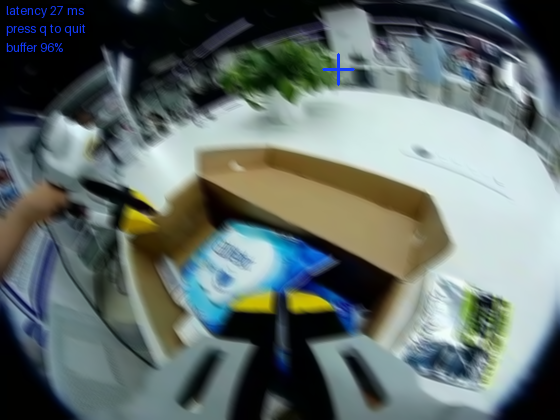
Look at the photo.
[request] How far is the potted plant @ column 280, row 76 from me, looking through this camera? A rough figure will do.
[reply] 45 centimetres.
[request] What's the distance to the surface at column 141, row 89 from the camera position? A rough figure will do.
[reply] 386 centimetres.
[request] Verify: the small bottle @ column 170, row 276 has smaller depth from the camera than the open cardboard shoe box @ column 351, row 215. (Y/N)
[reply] N.
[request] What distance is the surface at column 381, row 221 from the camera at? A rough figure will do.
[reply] 18 centimetres.
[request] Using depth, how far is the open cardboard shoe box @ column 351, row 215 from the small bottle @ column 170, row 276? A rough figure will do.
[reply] 24 centimetres.
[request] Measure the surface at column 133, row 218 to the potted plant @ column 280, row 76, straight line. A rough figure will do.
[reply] 51 centimetres.
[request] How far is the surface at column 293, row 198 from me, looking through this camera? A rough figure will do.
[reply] 22 centimetres.
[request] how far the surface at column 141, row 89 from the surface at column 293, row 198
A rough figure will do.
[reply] 690 centimetres.
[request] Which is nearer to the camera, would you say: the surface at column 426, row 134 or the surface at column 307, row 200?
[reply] The surface at column 307, row 200.
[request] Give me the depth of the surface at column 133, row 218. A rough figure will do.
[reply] 18 centimetres.
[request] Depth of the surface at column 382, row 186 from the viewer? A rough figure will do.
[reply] 23 centimetres.
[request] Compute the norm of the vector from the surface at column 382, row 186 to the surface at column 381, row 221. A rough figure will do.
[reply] 7 centimetres.
